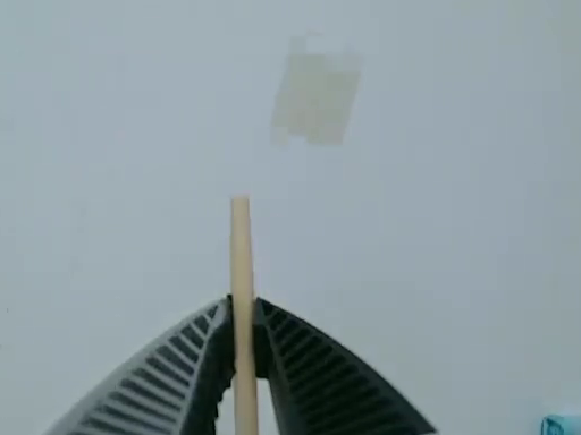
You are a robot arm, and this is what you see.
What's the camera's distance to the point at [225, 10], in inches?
12.6 inches
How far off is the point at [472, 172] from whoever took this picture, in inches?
15.1 inches
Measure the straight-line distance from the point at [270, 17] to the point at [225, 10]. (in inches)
1.1 inches
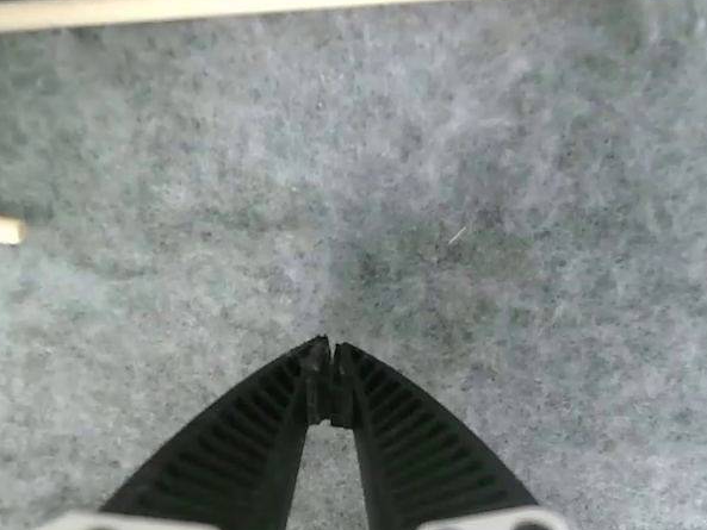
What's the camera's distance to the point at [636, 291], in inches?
5.2 inches
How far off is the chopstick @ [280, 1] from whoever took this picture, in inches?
4.5 inches
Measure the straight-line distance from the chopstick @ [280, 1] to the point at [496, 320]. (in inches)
3.4 inches
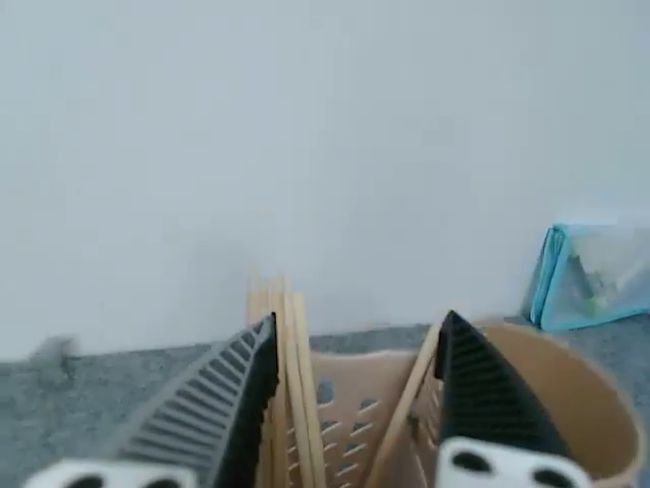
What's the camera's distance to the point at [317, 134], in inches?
14.0 inches
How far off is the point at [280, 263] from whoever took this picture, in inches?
16.5 inches
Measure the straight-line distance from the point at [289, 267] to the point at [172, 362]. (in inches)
5.4 inches
